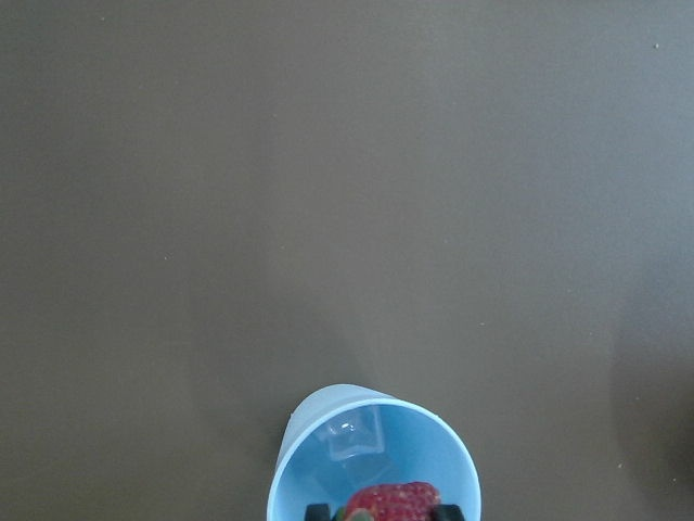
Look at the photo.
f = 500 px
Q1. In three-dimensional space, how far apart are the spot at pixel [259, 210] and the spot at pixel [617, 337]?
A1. 21.3 cm

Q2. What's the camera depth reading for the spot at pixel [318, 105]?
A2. 26.3 cm

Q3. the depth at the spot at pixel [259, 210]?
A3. 25.5 cm

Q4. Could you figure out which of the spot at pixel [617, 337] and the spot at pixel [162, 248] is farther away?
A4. The spot at pixel [617, 337]

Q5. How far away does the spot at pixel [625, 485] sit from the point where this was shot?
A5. 28.4 cm

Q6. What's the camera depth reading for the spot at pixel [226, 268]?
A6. 25.1 cm

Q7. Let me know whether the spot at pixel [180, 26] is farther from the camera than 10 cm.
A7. Yes

